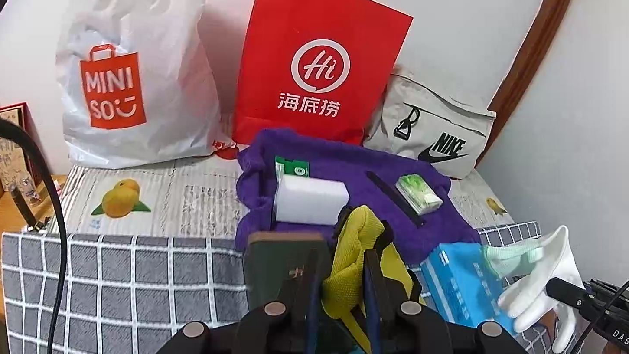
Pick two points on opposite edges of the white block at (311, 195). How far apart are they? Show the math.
Actual span: about 5.8 cm
Edge pixels: (308, 225), (314, 178)
Apparent span = sqrt((314 - 308)^2 + (225 - 178)^2) = 47 px
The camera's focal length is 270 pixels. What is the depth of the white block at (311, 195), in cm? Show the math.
Distance from the camera = focal length * actual span / apparent span = 270 * 5.8 / 47 = 33.3 cm
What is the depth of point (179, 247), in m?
0.236
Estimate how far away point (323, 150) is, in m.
0.440
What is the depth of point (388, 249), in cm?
14.0
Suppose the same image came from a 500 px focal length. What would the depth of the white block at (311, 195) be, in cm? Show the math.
Distance from the camera = focal length * actual span / apparent span = 500 * 5.8 / 47 = 61.7 cm
